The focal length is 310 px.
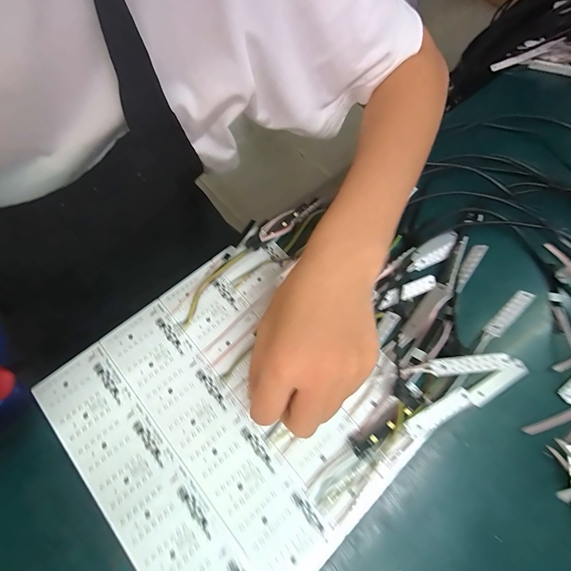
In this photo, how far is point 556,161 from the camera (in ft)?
1.116

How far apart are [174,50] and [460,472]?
33.8cm

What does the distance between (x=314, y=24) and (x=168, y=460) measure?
315 millimetres

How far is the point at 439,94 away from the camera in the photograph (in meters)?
0.262

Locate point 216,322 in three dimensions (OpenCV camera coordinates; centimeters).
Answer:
(-5.9, 3.2, 26.7)

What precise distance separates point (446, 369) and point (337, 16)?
26.1cm

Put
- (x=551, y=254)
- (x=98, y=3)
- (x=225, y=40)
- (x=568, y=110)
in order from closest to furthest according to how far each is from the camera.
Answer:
(x=98, y=3)
(x=225, y=40)
(x=551, y=254)
(x=568, y=110)

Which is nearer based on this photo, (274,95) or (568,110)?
(274,95)

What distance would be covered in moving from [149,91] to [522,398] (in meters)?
0.351

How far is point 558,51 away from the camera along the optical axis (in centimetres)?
39.2

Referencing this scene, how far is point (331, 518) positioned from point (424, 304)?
7.13 inches

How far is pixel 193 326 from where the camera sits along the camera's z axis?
0.265 metres

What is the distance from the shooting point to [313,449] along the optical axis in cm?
23.5

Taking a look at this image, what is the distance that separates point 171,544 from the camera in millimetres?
208

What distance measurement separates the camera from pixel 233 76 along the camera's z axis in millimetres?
192

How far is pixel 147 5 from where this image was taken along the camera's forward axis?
0.153m

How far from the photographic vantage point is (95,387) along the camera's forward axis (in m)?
0.242

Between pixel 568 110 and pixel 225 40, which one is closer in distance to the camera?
pixel 225 40

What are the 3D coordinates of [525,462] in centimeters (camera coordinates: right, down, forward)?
(18.4, 13.5, 23.7)

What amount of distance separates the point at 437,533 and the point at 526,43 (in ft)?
1.861

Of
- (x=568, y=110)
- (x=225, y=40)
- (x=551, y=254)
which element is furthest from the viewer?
(x=568, y=110)

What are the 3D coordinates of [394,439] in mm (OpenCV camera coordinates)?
(83, 117, 235)

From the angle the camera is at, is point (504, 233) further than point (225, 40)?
Yes
